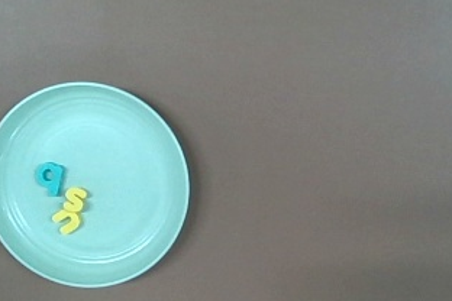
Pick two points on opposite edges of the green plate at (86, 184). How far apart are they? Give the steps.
Physical size ~ 20.0 cm
Edge pixels: (86, 83), (86, 287)
Apparent size = 287 - 83 = 204 px
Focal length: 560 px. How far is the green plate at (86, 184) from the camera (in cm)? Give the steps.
Distance from the camera = focal length * physical size / apparent size = 560 * 20.0 / 204 = 54.9 cm
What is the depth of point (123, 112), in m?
0.533
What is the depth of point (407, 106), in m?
0.537
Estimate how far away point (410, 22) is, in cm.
52.3
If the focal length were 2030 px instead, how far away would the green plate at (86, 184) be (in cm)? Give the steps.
Distance from the camera = focal length * physical size / apparent size = 2030 * 20.0 / 204 = 199.0 cm
